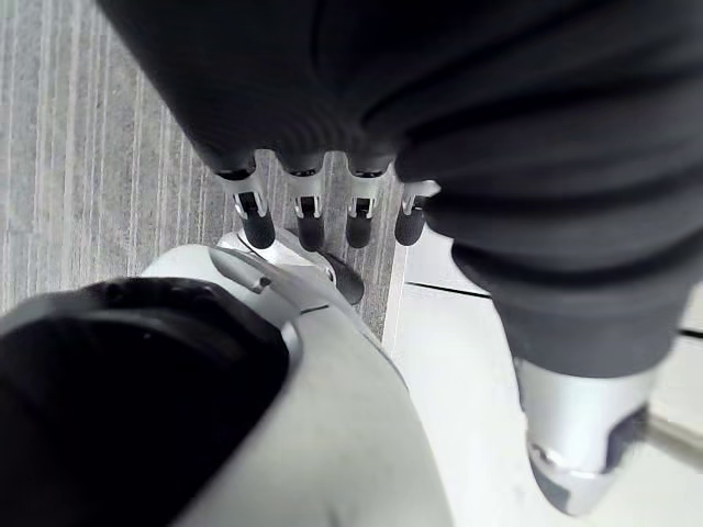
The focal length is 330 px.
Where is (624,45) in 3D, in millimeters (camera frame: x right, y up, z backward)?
(33, 29, -42)

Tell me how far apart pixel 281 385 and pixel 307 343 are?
0.78 inches

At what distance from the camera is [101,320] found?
93 mm

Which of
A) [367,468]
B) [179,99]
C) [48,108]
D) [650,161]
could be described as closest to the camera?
[650,161]

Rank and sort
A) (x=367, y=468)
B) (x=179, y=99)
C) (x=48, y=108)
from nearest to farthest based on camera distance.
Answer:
(x=179, y=99), (x=367, y=468), (x=48, y=108)

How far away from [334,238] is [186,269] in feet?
1.339

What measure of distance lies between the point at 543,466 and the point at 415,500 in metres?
0.041

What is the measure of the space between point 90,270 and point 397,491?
2.053ft

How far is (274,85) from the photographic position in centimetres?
6.7

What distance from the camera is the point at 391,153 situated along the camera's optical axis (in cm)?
8.0

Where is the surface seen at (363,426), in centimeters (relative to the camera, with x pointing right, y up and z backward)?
(0.0, -4.8, -10.3)

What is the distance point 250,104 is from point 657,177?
2.98 inches

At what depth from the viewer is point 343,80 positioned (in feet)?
0.205

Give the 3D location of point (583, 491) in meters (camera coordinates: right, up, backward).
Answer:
(0.068, -0.067, -0.101)

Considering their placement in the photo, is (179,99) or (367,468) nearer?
(179,99)

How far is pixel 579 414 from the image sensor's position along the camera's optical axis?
81 millimetres

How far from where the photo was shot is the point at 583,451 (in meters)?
0.089

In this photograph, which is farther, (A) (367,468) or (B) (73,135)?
(B) (73,135)

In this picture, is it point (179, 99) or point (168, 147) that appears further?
point (168, 147)

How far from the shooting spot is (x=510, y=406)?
7.73 inches

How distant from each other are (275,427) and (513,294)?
0.062 meters

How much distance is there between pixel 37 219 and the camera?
0.516m

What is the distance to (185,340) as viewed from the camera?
99 mm
